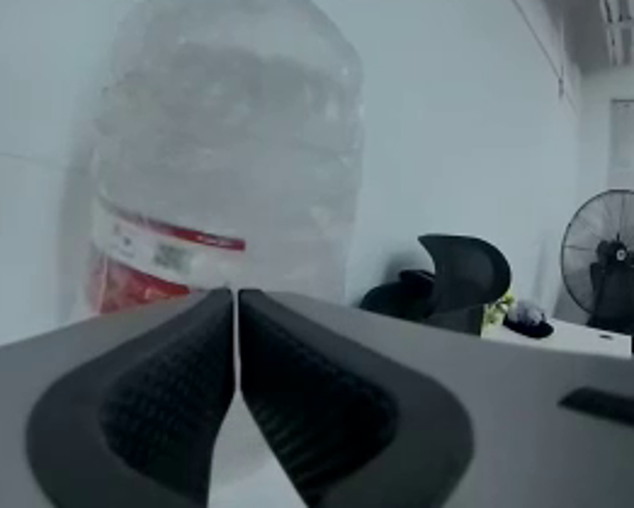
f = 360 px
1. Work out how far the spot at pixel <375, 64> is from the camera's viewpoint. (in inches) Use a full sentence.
From the viewpoint of this photo, the spot at pixel <375, 64> is 27.8 in away.
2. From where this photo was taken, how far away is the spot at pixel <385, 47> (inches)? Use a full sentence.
The spot at pixel <385, 47> is at a depth of 28.3 in.
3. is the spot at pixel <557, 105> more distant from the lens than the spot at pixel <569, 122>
no
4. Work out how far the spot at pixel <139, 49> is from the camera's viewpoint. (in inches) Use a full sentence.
From the lens, the spot at pixel <139, 49> is about 8.1 in away.
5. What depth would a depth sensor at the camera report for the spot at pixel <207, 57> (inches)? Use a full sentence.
The camera is separated from the spot at pixel <207, 57> by 8.0 in.
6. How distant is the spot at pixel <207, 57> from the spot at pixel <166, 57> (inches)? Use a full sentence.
The actual distance between the spot at pixel <166, 57> and the spot at pixel <207, 57> is close to 1.2 in.
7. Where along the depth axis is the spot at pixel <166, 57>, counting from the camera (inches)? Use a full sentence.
The spot at pixel <166, 57> appears at a camera distance of 7.9 in.
